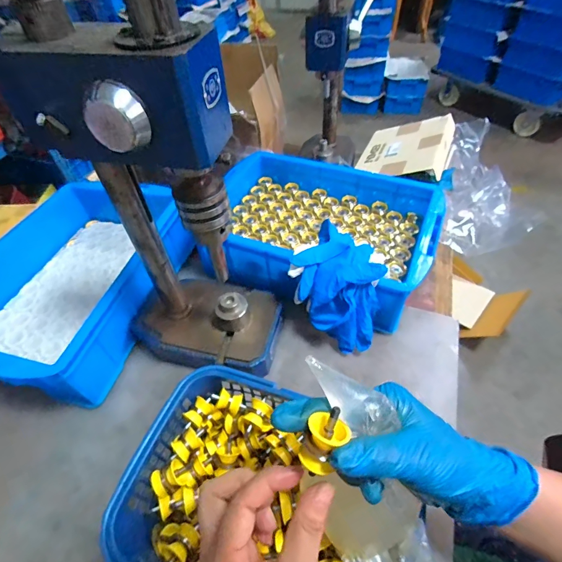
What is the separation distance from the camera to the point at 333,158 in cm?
73.6

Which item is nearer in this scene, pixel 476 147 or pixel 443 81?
pixel 476 147

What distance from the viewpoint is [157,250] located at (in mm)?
398

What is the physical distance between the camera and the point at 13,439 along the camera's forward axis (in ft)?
1.45

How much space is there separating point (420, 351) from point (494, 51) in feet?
6.36

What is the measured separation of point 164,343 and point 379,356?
296mm

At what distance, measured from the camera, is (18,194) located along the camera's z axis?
1.32 meters

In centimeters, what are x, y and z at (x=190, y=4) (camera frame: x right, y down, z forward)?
(-54.4, -166.9, 209.1)

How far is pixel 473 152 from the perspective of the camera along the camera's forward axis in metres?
0.78

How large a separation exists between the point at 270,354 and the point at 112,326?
0.21 m

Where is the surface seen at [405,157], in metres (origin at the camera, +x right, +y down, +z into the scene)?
(0.245, -0.243, 0.681)

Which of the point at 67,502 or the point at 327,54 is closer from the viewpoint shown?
the point at 67,502

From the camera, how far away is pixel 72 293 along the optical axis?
544 mm

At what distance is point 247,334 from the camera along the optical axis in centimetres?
46.8

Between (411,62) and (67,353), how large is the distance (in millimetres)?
2256

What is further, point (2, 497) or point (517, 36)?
point (517, 36)

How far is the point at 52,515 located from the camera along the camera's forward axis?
15.17 inches

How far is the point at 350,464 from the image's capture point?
183 mm

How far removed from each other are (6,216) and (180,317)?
2.600 feet

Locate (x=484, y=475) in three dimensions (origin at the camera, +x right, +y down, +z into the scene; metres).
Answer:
(0.130, 0.124, 0.221)

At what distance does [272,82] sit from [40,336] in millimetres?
604

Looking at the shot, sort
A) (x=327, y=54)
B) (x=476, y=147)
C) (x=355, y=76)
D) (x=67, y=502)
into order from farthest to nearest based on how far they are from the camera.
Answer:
(x=355, y=76) > (x=476, y=147) > (x=327, y=54) > (x=67, y=502)

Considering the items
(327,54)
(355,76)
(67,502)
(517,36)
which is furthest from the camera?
(355,76)
